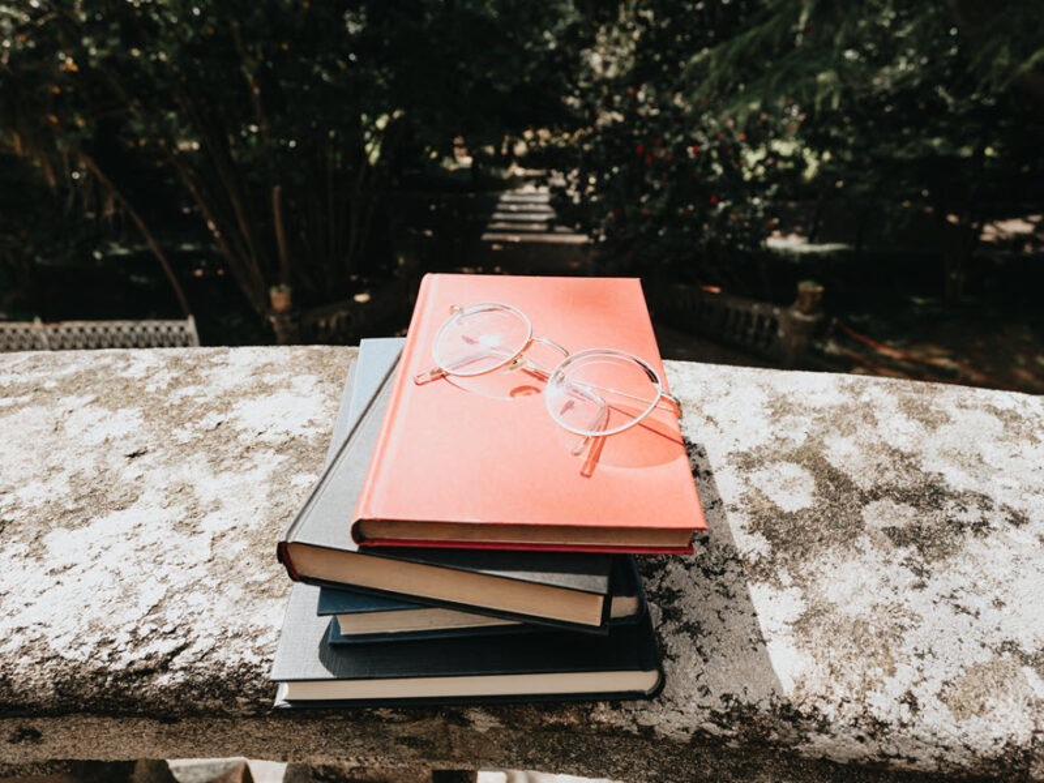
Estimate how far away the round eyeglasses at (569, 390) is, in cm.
42.1
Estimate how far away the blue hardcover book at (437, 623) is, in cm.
36.3
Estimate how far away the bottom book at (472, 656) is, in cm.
36.7
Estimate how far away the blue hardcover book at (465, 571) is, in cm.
34.3
